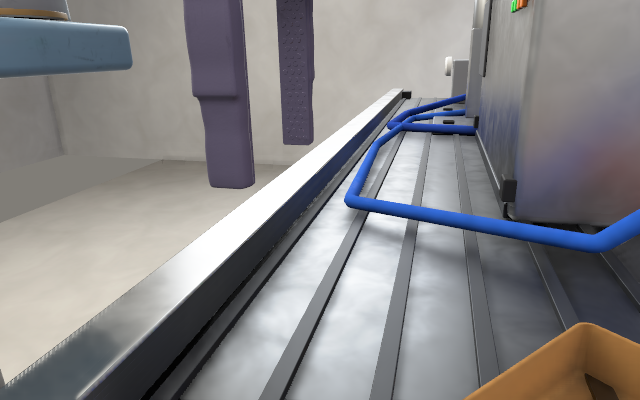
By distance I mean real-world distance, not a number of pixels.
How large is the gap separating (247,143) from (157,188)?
12.836 ft

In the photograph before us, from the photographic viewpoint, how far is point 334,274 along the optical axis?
0.500 metres

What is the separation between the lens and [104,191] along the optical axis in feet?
12.396

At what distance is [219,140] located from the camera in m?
0.172

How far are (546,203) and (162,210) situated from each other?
3053 mm

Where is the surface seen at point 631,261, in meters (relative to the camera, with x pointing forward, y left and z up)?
(0.531, -0.378, -0.075)

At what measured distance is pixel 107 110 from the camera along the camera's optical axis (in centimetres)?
488.3

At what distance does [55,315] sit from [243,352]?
1.985 m

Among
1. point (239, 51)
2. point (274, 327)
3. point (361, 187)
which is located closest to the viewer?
point (239, 51)

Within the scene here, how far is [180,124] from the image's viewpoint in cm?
469.9

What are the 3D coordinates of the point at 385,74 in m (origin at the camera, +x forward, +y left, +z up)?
(3.987, -0.598, 1.145)

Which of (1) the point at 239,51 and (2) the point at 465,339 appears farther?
(2) the point at 465,339

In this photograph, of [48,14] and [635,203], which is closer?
[48,14]

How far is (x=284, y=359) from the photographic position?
0.363 meters

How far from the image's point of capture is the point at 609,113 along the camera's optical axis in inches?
22.51

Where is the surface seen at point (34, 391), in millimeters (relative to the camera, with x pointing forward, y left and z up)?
(276, 180, -121)

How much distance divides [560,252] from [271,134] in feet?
13.298

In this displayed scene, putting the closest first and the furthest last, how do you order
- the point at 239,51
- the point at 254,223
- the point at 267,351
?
the point at 239,51
the point at 267,351
the point at 254,223

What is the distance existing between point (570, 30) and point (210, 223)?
8.865 feet

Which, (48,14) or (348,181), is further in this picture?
(348,181)

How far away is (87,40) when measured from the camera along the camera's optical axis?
17.81 inches

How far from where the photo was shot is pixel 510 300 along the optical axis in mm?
455

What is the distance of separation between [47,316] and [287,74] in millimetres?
2181
